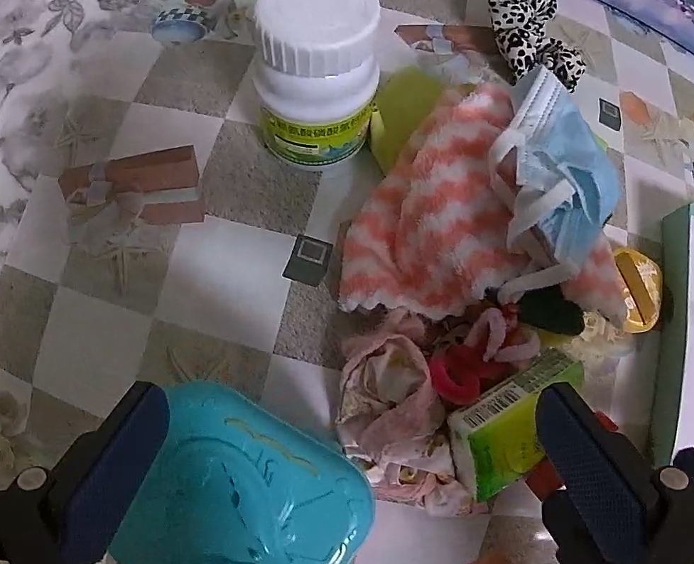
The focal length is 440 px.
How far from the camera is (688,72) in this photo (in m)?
0.287

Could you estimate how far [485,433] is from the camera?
0.159 meters

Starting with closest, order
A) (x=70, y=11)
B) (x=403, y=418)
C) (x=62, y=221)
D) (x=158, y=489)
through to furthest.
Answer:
1. (x=158, y=489)
2. (x=403, y=418)
3. (x=62, y=221)
4. (x=70, y=11)

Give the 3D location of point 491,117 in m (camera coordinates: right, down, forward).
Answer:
(0.066, -0.074, 0.180)

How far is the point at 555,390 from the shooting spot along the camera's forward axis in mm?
99

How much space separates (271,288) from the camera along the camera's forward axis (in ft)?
0.733

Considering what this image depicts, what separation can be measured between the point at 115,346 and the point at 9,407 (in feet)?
0.291

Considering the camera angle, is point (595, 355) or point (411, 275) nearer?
point (411, 275)

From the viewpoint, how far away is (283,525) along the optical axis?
0.119 meters

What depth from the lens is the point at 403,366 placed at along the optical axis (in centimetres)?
18.4

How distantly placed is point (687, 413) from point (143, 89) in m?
0.425

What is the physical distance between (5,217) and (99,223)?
81mm

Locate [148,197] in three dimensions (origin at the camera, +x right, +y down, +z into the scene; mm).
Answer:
(-114, -47, 228)

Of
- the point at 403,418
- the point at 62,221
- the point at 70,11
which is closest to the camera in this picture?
the point at 403,418

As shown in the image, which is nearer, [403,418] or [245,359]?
[403,418]

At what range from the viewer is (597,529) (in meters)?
0.071

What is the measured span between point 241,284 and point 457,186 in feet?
0.390

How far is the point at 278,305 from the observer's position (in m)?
0.222

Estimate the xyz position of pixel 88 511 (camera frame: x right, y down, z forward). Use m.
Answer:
(-0.049, 0.044, 0.063)

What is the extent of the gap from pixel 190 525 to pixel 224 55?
266 millimetres

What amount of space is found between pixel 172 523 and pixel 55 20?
1.238 ft

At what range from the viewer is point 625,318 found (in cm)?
17.3

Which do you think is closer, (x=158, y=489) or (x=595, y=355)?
(x=158, y=489)
